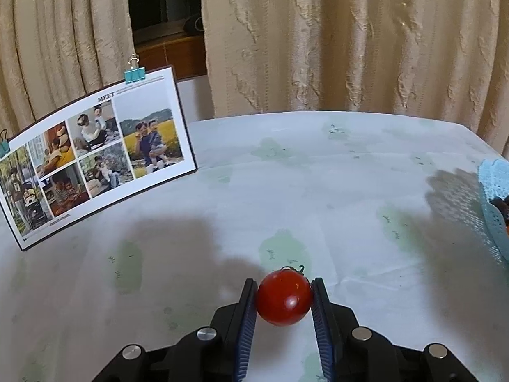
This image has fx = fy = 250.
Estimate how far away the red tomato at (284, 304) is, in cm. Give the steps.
Actual span ≈ 2.6 cm
Edges: (278, 270), (289, 325)
Span in the image = √((289 − 278)² + (325 − 270)²) = 56 px
Depth = focal length × actual span / span in the image = 250 × 2.6 / 56 = 11.6 cm
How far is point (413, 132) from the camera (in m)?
0.402
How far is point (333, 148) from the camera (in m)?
0.344
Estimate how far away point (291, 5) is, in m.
0.372
